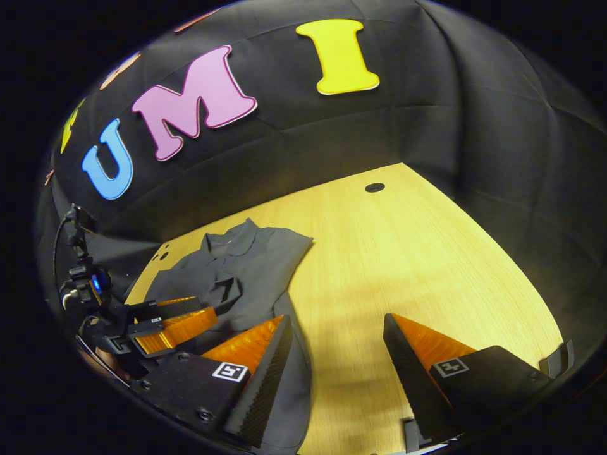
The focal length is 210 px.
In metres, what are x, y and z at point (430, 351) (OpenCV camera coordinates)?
(0.064, 0.075, 0.072)

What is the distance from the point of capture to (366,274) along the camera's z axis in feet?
0.93

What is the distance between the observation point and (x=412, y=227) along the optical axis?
0.33 m

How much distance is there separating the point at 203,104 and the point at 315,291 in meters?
0.56

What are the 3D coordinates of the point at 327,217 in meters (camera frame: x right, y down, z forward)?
(0.055, -0.026, 0.472)

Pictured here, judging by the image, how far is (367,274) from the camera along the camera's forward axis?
11.19 inches

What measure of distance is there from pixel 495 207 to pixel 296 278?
583mm

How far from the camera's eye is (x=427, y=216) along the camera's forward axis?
33.5 cm

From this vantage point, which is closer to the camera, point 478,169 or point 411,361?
point 411,361

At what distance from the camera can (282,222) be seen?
53.2 centimetres

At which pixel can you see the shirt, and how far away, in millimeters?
[241, 265], 401 millimeters

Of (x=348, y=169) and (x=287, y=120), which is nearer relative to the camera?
(x=287, y=120)

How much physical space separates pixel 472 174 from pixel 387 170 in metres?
0.28

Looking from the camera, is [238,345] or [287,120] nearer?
[238,345]

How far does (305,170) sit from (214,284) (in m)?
0.44

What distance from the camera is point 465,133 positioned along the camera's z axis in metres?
0.39

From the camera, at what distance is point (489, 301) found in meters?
0.15

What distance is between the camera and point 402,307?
21.3 centimetres
